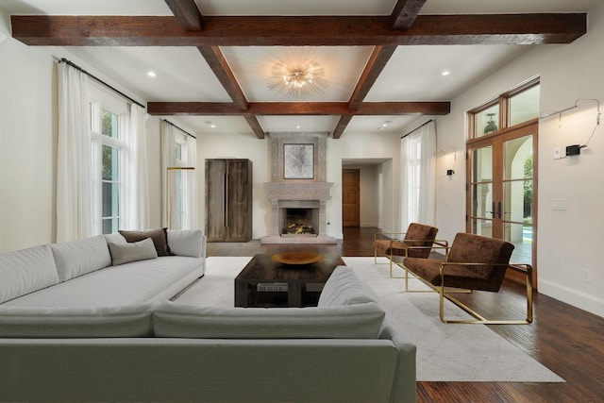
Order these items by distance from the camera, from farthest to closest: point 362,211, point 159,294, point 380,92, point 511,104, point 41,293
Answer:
point 362,211, point 380,92, point 511,104, point 159,294, point 41,293

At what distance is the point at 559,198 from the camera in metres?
3.13

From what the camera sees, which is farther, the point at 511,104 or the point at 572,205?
the point at 511,104

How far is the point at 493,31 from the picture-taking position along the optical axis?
2783mm

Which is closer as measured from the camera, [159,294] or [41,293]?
[41,293]

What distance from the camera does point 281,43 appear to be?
293 centimetres

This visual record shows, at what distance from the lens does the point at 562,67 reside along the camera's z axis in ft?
10.1

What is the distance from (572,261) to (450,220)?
2383mm

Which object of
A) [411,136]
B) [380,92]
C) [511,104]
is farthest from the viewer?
[411,136]

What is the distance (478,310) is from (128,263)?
3.85 m

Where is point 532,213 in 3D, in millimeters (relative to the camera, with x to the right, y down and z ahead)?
(3028, 161, 3568)

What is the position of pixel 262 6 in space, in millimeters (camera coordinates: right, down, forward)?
(-382, -1907, 2654)

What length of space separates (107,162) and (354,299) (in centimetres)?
475

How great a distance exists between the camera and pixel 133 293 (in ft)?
7.36

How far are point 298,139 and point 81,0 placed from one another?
5.44 meters

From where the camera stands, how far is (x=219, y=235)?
716 centimetres

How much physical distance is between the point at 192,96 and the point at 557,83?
5.35 meters

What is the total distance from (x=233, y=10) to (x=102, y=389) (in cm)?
311

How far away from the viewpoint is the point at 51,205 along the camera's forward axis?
323 centimetres

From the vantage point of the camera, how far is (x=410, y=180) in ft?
23.5

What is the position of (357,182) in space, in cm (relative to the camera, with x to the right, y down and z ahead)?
(212, -73, 1045)

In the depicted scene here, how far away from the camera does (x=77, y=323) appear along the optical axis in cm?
104

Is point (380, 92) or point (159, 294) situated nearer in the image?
point (159, 294)
